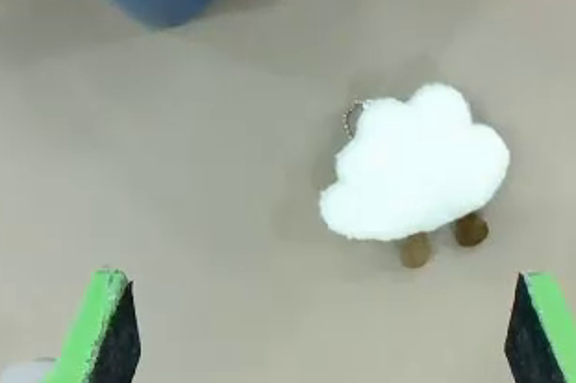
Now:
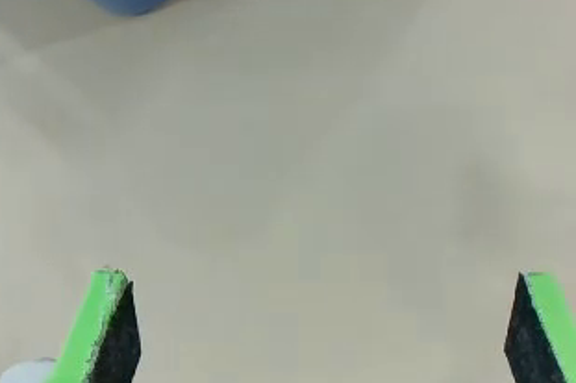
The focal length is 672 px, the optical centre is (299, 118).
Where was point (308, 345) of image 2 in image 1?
[318, 367]
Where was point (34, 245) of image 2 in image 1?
[47, 249]
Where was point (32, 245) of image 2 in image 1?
[45, 249]
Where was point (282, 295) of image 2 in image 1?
[295, 316]
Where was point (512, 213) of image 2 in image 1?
[527, 250]
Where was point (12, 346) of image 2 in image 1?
[17, 350]
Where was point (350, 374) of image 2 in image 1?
out of view
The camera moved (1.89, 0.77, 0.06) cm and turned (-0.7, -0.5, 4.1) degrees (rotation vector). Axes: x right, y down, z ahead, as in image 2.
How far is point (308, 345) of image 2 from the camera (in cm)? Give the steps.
Same point in image 1: (318, 367)
Lens distortion: too large to triangulate
Depth by eye ≈ 36.8 cm
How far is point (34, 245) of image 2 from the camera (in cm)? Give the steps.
Same point in image 1: (47, 249)
Lens distortion: too large to triangulate
Depth by eye ≈ 38.6 cm
